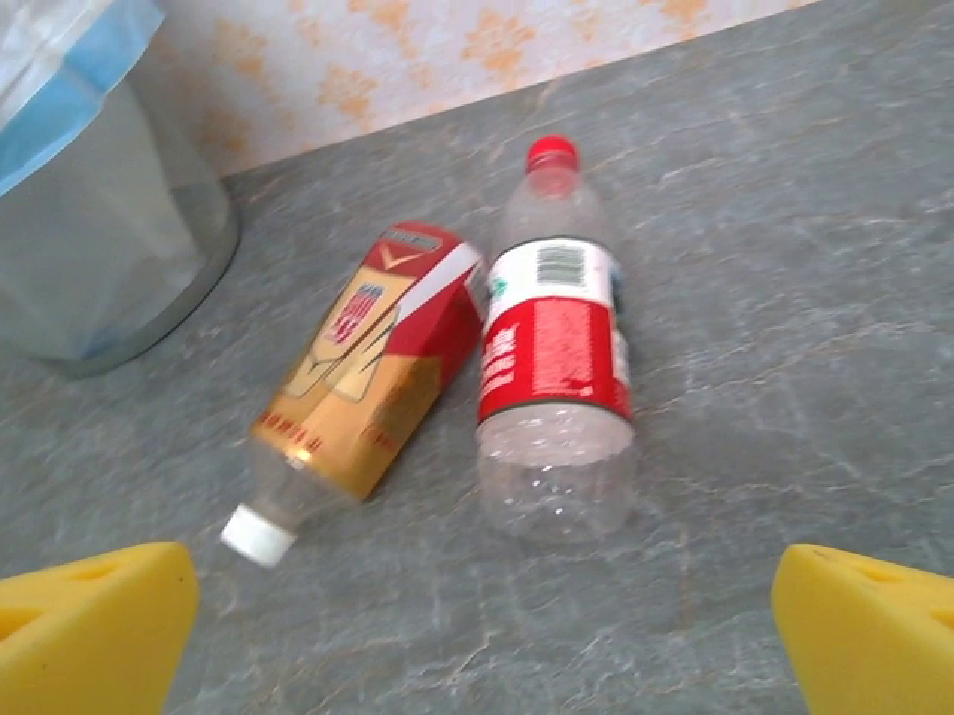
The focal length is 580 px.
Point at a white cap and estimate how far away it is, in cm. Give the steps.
Location: (249, 535)
Edge pixels: (228, 521), (283, 553)
Size in the image = √((283 - 228)² + (553 - 521)²) = 64 px
Physical size ≈ 2.9 cm
Distance from the camera = focal length × physical size / size in the image = 580 × 2.9 / 64 = 26.3 cm
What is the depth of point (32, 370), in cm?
50.6
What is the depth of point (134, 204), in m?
0.414
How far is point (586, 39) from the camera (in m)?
0.449
